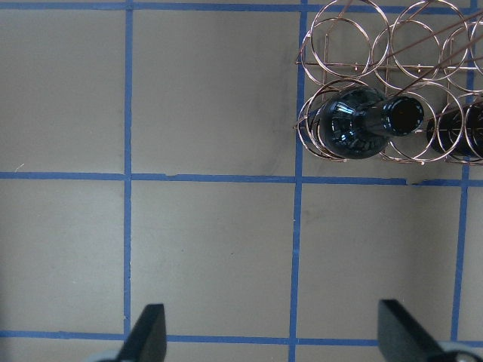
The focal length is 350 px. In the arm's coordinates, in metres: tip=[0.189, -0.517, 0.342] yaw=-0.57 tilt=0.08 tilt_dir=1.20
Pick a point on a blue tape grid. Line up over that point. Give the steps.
Blue tape grid: at (307, 341)
Spot straight below the gripper: (256, 218)
Error right in the picture ≈ 0.073 m
Error up in the picture ≈ -0.185 m
Picture right, in the arm's axes = (cos(yaw), sin(yaw)) = (cos(-0.57), sin(-0.57)) = (0.842, -0.540)
Picture up, in the arm's axes = (-sin(yaw), cos(yaw)) = (0.540, 0.842)
Move = error right · picture right + error up · picture up = 0.073 · (0.842, -0.540) + (-0.185) · (0.540, 0.842) = (-0.038, -0.195) m
Target = tip + move = (0.189, -0.517) + (-0.038, -0.195) = (0.151, -0.712) m
Distance to move = √((-0.038)² + (-0.195)²) = 0.199 m
Lined up to begin with (within 0.02 m)? 0.199 ≥ 0.02, so no
